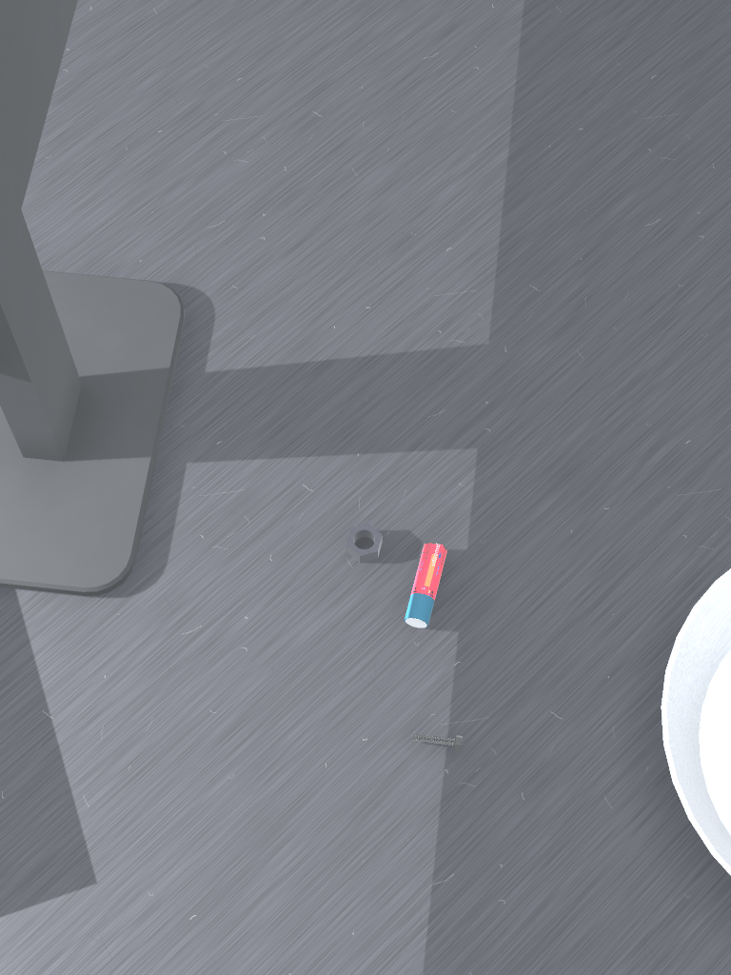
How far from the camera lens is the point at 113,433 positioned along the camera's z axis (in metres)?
0.98

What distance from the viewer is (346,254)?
1.05 meters

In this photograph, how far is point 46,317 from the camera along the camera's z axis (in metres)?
0.90

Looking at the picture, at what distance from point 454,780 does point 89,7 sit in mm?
624

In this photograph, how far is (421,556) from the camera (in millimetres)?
938

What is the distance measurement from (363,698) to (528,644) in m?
0.10

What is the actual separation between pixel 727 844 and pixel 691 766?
45 mm

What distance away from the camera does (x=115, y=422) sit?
0.98m

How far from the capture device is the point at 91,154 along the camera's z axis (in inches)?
42.82

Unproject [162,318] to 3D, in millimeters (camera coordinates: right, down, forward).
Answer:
(-130, -108, 1015)

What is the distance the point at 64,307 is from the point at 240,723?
0.30 m

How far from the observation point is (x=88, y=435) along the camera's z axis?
97.7 cm

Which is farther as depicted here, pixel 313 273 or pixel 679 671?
pixel 313 273

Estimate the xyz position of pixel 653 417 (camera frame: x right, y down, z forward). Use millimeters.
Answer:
(179, -43, 988)

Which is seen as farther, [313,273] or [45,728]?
[313,273]

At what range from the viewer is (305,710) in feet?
2.97

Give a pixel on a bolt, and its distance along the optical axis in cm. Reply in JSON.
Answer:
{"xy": [440, 740], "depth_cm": 89.1}

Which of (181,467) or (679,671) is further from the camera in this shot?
(181,467)
